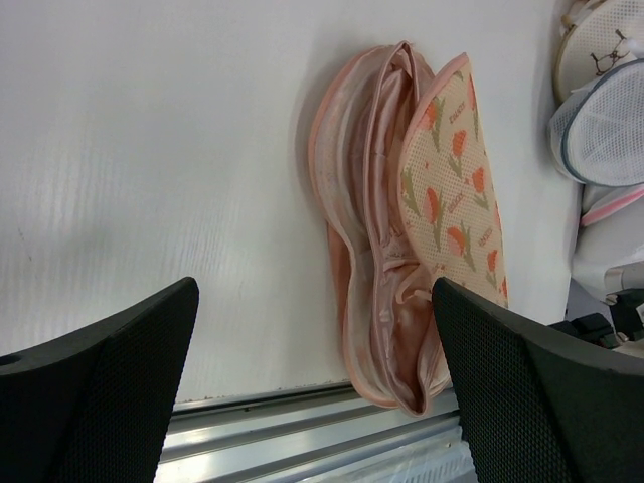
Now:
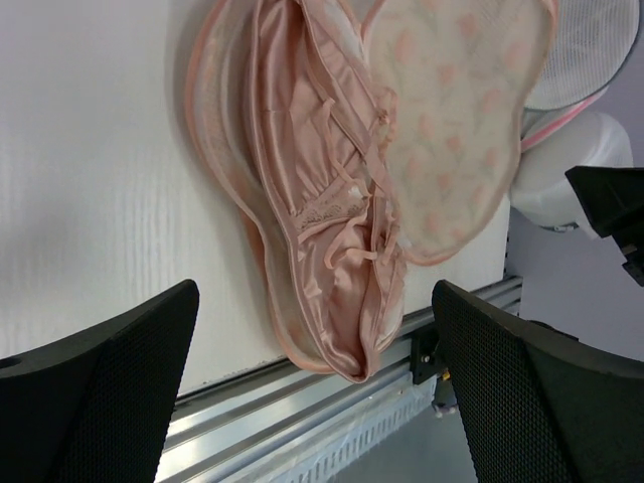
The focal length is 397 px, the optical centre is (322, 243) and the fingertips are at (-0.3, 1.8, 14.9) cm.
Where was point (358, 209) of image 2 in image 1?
[430, 254]
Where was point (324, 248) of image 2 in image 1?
[398, 282]
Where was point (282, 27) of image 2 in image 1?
[395, 91]
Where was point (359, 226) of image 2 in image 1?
[428, 271]
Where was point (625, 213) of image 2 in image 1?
out of view
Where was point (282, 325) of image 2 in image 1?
[352, 347]
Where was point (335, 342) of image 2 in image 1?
[397, 373]
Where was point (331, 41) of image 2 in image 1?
[427, 116]
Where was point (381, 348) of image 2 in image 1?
[433, 394]
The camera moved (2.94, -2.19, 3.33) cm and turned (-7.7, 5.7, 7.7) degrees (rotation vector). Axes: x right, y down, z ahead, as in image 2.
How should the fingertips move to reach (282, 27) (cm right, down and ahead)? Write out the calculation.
Same point in image 1: (395, 91)
Lens distortion: small
Without the rotation = (395, 91) rotated by (7.7, -5.7, -7.7) degrees = (332, 22)
Parallax in x = 332 − 282 = 50 px
Pixels from centre = 332 − 322 = 10 px
Depth = (focal length × move right − pixels from centre × move ahead) / parallax = (397 × 2.94 − 10 × 3.33) / 50 = (1167.18 − 33.3) / 50 = 1133.88 / 50 = 22.7 cm
Right of the camera ≈ -2.4 cm
Down from the camera ≈ -12.5 cm
From the fingertips = (right, down, depth) − fingertips = (-2.4, -12.5, 22.7) − (-0.3, 1.8, 14.9) = (-2.1, -14.3, 7.8) cm
Would closing now pinch that exact spot? no
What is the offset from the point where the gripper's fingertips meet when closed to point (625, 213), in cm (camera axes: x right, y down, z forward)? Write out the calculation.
Same point in image 1: out of view, so can't triangulate
Depth ≈ 28.4 cm
Right of the camera ≈ 22.0 cm
Down from the camera ≈ -2.2 cm
From the fingertips = (right, down, depth) − fingertips = (22.0, -2.2, 28.4) − (-0.3, 1.8, 14.9) = (22.3, -4.0, 13.5) cm
Would closing now pinch that exact spot? no
